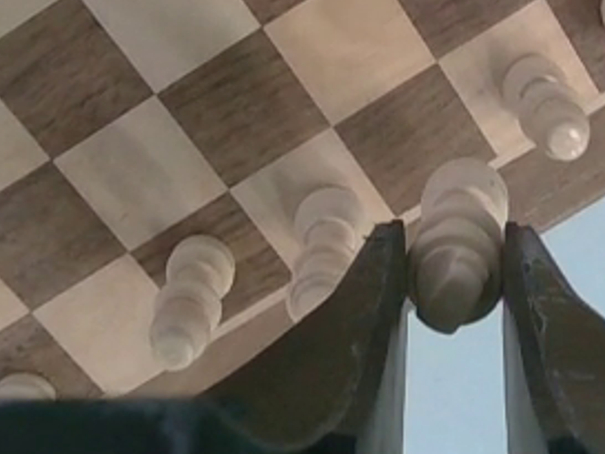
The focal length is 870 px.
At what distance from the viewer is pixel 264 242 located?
0.23 m

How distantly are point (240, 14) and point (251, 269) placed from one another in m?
0.07

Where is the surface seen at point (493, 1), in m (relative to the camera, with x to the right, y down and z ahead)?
(0.045, -0.054, 0.200)

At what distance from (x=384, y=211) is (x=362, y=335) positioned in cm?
13.0

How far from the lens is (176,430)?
1.50 inches

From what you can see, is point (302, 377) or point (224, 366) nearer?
point (302, 377)

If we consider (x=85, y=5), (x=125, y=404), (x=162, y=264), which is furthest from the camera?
(x=162, y=264)

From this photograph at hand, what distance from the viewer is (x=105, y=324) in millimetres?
242

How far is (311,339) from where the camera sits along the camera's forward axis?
0.318ft

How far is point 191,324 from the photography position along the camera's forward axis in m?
0.20

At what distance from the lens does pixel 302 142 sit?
21.8 cm

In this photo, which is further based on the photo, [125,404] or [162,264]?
[162,264]

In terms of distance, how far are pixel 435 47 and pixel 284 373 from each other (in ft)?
0.45

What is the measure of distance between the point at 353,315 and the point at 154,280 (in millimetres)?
141

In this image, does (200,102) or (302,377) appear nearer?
(302,377)

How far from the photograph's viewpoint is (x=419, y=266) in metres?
0.14

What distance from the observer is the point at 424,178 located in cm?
22.0

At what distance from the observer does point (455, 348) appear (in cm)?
26.9

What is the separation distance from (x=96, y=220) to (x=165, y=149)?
26 millimetres

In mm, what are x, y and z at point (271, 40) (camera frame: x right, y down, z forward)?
(-7, -44, 208)

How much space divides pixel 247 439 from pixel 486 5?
17.5cm

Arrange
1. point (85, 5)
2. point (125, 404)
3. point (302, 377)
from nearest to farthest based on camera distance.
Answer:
1. point (125, 404)
2. point (302, 377)
3. point (85, 5)

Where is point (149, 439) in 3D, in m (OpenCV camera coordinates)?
(-0.006, 0.008, 0.037)
